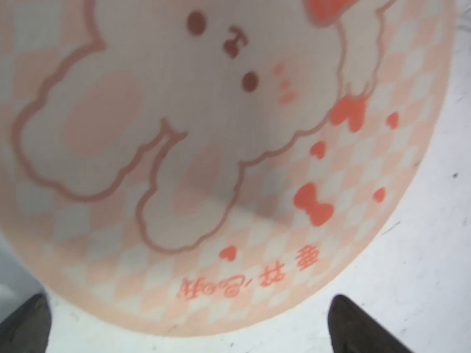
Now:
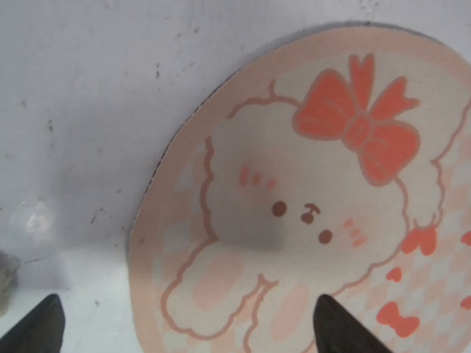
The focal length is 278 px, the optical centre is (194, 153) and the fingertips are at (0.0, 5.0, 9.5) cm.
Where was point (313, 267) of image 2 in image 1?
[232, 122]
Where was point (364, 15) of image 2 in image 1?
out of view
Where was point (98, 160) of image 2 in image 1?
out of view
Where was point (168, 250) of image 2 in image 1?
[23, 48]
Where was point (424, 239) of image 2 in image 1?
[353, 111]
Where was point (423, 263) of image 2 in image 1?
[348, 141]
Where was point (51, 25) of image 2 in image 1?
out of view
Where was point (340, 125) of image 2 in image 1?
out of view
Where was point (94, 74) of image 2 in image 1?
out of view
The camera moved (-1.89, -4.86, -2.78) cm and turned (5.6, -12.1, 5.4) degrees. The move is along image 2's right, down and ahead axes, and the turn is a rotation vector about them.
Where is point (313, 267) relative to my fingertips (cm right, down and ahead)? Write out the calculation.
Match in image 1: (232, 122)
Lens distortion: small
Corrected for the turn = (232, 122) rotated by (-5.6, 12.1, -5.4) degrees = (292, 142)
Shift in y = 142 - 267 = -125 px
Pixels from centre = 142 - 153 = -11 px
Depth = (focal length * move down - pixels from centre * move ahead) / shift = (278 * (-4.86) - (-11) * (-2.78)) / (-125) = (-1351.08 - 30.58) / (-125) = -1381.66 / (-125) = 11.1 cm
Right of the camera ≈ 4.7 cm
Down from the camera ≈ 4.2 cm
Offset = (right, down, depth) - fingertips = (4.7, 4.2, 11.1) - (0.0, 5.0, 9.5) = (4.7, -0.8, 1.6) cm
Between the fingers? no
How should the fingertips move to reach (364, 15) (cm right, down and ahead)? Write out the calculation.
Match in image 1: out of view, so can't triangulate
Depth by eye ≈ 9.9 cm
Right of the camera ≈ 6.1 cm
Down from the camera ≈ -4.6 cm
Offset = (right, down, depth) - fingertips = (6.1, -4.6, 9.9) - (0.0, 5.0, 9.5) = (6.1, -9.6, 0.4) cm
Between the fingers? no
